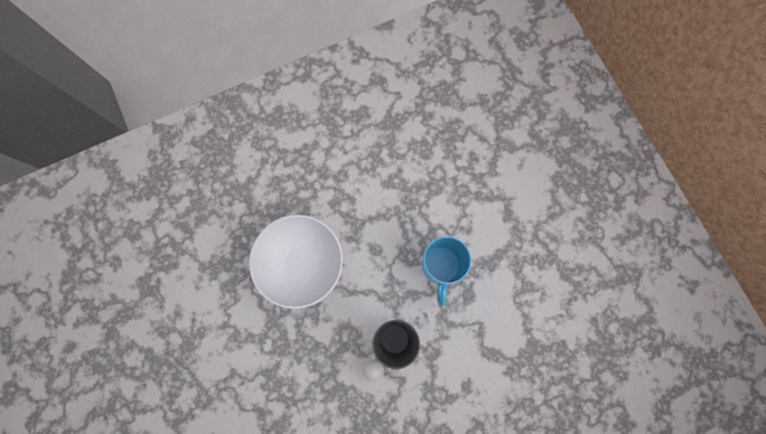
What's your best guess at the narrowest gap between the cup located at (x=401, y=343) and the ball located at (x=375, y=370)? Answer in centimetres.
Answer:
approx. 1.9 cm
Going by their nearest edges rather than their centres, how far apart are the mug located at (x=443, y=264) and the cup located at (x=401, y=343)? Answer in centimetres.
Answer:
approx. 6.7 cm
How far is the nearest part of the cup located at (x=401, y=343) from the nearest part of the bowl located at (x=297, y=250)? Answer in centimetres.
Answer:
approx. 11.3 cm
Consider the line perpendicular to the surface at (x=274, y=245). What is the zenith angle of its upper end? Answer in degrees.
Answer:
approx. 48°
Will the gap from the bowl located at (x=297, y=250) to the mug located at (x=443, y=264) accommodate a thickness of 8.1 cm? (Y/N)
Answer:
Y
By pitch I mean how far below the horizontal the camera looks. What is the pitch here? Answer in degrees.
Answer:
approx. 79°
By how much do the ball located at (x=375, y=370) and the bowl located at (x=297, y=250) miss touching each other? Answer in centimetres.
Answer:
approx. 14.7 cm
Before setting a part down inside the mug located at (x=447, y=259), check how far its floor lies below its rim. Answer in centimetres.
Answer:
approx. 10.5 cm
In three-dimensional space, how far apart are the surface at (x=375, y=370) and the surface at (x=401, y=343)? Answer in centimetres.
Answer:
approx. 7.6 cm
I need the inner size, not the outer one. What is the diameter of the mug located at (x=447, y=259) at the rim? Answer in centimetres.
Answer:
approx. 8.0 cm
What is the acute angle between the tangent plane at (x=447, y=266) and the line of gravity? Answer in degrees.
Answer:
approx. 90°
